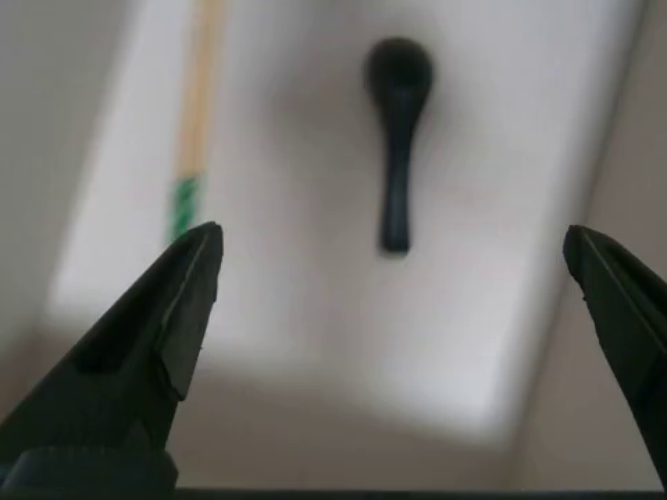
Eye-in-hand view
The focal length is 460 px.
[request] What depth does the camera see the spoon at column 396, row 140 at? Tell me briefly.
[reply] I'd say 29.7 cm.
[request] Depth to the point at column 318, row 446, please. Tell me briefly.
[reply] About 32.7 cm from the camera.
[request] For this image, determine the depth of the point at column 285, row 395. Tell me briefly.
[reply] It's about 32.4 cm away.
